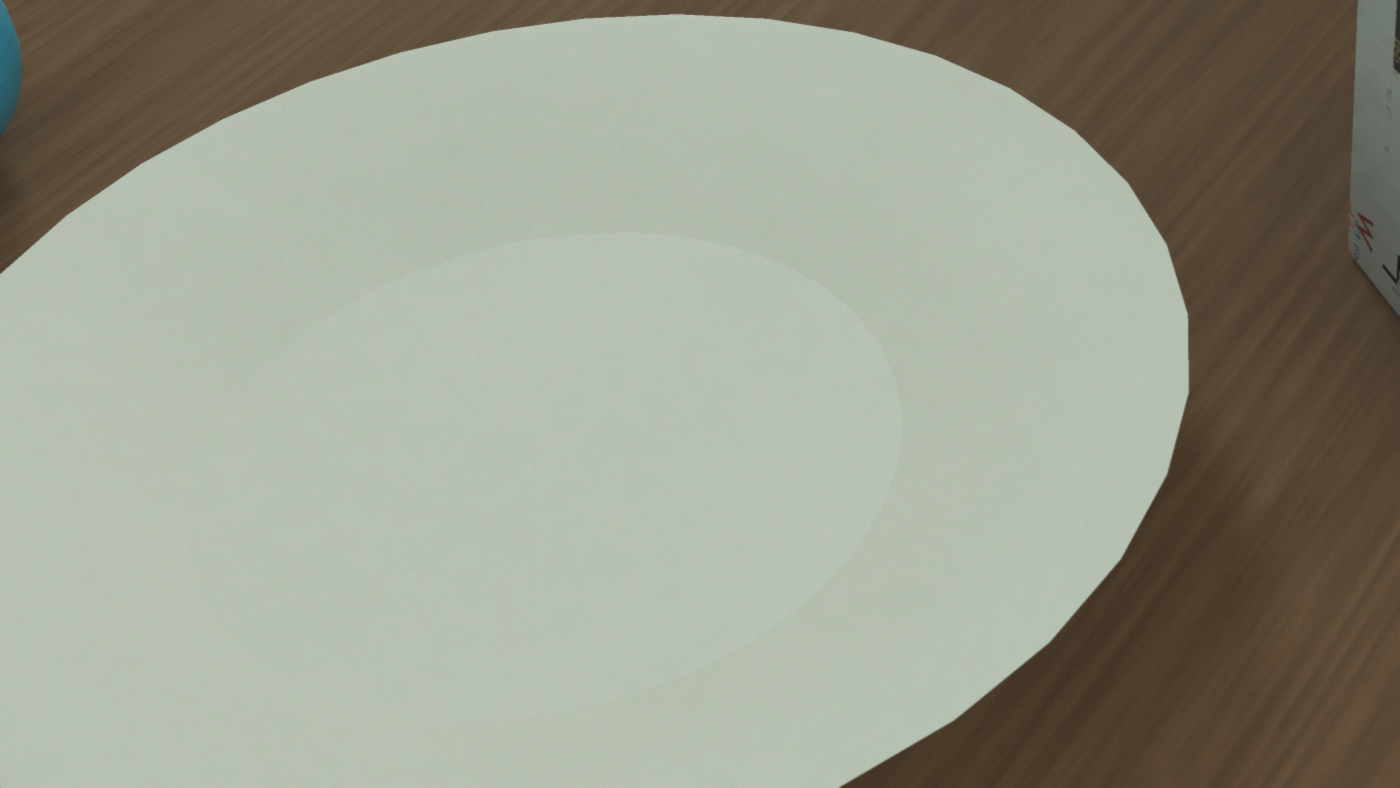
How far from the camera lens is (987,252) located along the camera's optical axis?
13.57 inches

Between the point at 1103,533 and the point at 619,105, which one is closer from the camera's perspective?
the point at 1103,533

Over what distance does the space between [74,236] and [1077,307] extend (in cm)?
15.7

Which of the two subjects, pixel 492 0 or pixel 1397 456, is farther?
pixel 492 0

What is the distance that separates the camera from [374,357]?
1.182ft

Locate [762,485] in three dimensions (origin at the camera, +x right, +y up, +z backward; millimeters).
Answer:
(9, -13, -325)

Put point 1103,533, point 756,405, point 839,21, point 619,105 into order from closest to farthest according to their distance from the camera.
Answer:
point 1103,533 → point 756,405 → point 619,105 → point 839,21

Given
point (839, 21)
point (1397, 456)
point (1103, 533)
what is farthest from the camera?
point (839, 21)

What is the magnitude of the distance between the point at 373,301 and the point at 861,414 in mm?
85

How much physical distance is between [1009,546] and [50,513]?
5.31 inches

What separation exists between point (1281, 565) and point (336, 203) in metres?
0.163

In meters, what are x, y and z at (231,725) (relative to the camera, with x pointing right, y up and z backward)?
(-0.059, -0.042, -0.297)

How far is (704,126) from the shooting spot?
0.381 meters

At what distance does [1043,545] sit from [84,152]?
21.4 cm

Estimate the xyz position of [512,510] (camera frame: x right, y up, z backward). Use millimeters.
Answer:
(-26, -16, -329)

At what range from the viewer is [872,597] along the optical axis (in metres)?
0.300

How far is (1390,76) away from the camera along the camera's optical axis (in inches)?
12.60

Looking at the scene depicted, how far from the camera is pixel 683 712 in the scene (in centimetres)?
28.9

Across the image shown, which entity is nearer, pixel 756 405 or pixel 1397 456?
pixel 1397 456

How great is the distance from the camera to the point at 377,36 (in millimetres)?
443

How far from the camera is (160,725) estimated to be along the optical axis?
29.5 centimetres

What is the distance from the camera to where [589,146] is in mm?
384

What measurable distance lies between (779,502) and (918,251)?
52 mm
